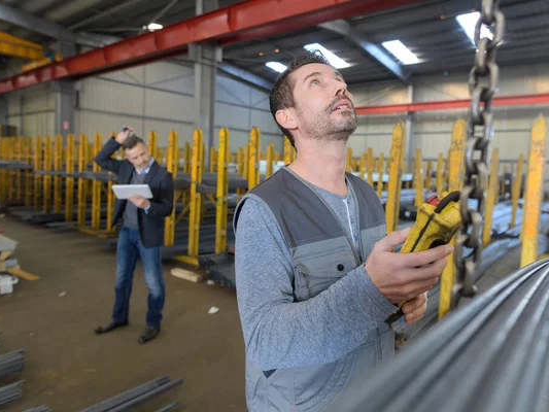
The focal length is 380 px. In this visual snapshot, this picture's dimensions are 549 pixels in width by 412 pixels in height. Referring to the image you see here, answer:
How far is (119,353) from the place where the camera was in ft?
11.2

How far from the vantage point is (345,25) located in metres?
12.9

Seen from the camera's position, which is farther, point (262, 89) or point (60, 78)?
point (262, 89)

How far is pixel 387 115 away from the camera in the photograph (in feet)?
68.2

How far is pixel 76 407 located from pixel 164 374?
0.65 metres

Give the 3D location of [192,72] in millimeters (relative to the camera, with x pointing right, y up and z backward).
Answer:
(-4273, 6928, -19814)

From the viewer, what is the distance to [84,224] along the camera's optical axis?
29.6ft

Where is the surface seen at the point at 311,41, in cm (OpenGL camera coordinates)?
(146, 644, -1487)

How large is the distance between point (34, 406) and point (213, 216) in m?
8.05

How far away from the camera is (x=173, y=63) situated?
18984 millimetres

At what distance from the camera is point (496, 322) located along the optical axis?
2.70ft

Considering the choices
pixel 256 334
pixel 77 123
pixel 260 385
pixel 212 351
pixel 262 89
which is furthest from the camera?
pixel 262 89

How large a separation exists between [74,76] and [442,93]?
16352 millimetres

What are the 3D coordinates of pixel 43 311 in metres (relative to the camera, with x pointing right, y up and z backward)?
(-2.58, -1.18, -4.30)

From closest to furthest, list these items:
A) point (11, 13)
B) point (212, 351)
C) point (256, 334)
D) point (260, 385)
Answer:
1. point (256, 334)
2. point (260, 385)
3. point (212, 351)
4. point (11, 13)

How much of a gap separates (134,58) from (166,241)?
20.5ft

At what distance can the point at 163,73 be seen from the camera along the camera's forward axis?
61.1ft

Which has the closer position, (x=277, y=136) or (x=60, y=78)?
(x=60, y=78)

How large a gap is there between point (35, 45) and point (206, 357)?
633 inches

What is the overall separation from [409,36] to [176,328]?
551 inches

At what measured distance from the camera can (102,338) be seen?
3683 millimetres

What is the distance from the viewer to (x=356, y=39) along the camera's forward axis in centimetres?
1368

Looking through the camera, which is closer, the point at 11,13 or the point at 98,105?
the point at 11,13
